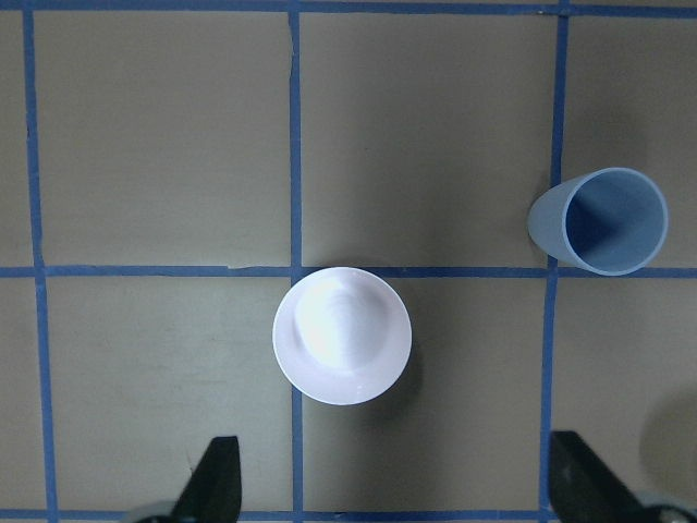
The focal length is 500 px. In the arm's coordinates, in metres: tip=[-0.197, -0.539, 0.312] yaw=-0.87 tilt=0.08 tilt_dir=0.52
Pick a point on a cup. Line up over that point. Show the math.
Cup: at (601, 222)
Spot straight below the gripper: (362, 313)
Error right in the image ≈ 0.209 m
Error up in the image ≈ 0.079 m
Image right, in the arm's axes = (cos(yaw), sin(yaw)) = (cos(-0.87), sin(-0.87)) = (0.645, -0.764)
Image up, in the arm's axes = (-sin(yaw), cos(yaw)) = (0.764, 0.645)
Move = error right × image right + error up × image up = 0.209 × (0.645, -0.764) + 0.079 × (0.764, 0.645) = (0.195, -0.109) m
Target = tip + move = (-0.197, -0.539) + (0.195, -0.109) = (-0.002, -0.648) m
Length of the move = √(0.195² + (-0.109)²) = 0.223 m
Lined up before the move (within 0.02 m)? 0.223 ≥ 0.02, so no
